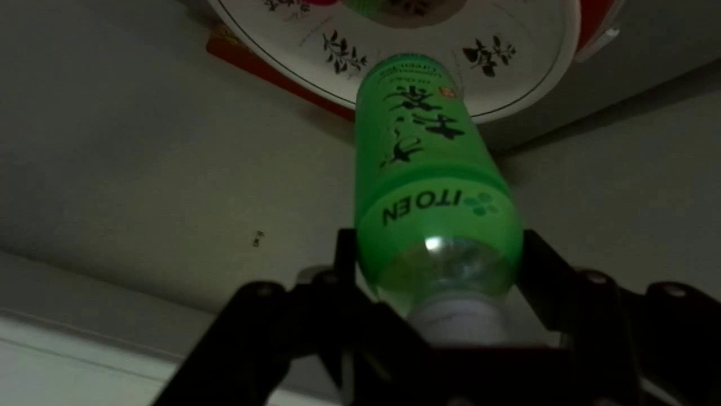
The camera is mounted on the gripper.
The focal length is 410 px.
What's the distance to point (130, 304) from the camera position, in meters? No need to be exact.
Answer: Approximately 0.62 m
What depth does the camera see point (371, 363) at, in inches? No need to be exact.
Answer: Approximately 3 in
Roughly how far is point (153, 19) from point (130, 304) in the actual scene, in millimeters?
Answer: Approximately 428 mm
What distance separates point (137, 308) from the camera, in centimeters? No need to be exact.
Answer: Approximately 62 cm
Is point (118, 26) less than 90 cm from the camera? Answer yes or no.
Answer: Yes
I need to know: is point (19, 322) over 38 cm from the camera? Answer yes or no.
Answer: Yes
